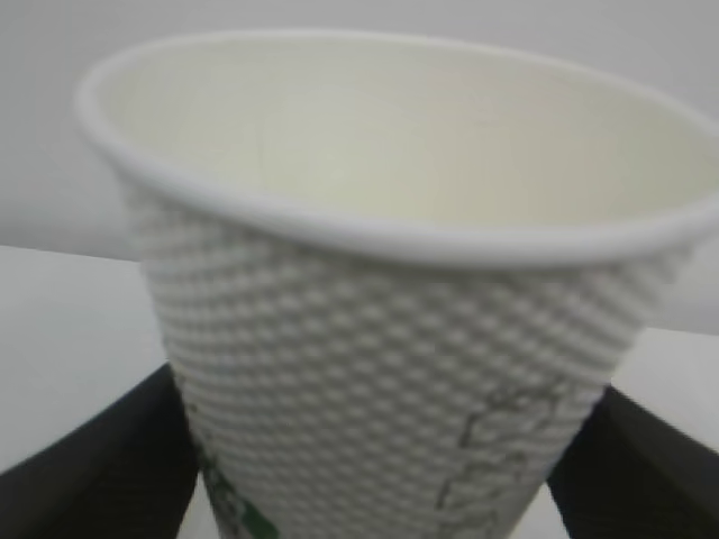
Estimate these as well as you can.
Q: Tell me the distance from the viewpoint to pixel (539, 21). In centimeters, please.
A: Looks like 21cm.
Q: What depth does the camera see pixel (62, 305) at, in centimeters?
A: The depth is 22cm.
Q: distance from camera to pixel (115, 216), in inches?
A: Approximately 11in.
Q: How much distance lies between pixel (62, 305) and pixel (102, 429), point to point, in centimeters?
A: It comes to 16cm.
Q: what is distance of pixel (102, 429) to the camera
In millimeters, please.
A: I'd say 78mm.
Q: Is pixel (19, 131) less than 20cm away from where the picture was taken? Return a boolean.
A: false
